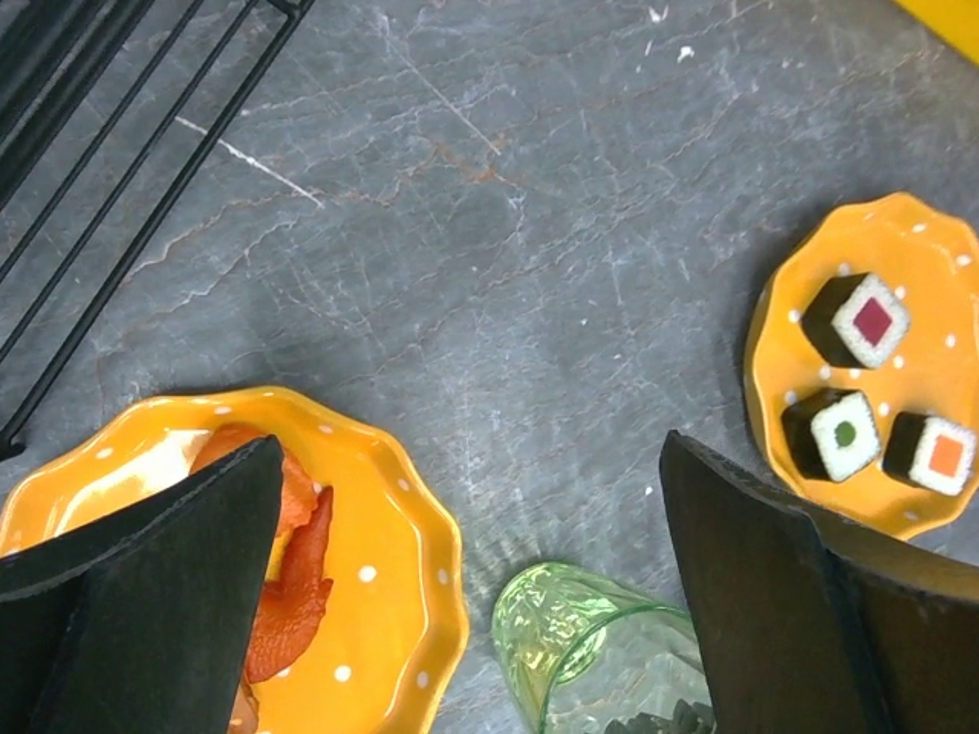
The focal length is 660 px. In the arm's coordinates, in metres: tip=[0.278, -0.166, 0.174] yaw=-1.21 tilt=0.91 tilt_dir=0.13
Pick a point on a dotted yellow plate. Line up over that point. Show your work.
Dotted yellow plate: pixel (364, 684)
Spot straight below the gripper: (374, 411)
Error right in the image: about -0.005 m
Error up in the image: about -0.123 m
Image right, in the arm's axes = (cos(yaw), sin(yaw)) = (cos(-1.21), sin(-1.21)) = (0.353, -0.936)
Image up, in the arm's axes = (-sin(yaw), cos(yaw)) = (0.936, 0.353)
Move = error right * image right + error up * image up = -0.005 * (0.353, -0.936) + (-0.123) * (0.936, 0.353) = (-0.117, -0.039) m
Goal = tip + move = (0.278, -0.166) + (-0.117, -0.039) = (0.161, -0.205) m
Distance to move = sqrt((-0.117)^2 + (-0.039)^2) = 0.123 m
Lined up before moving (within 0.02 m)? 0.123 >= 0.02, so no
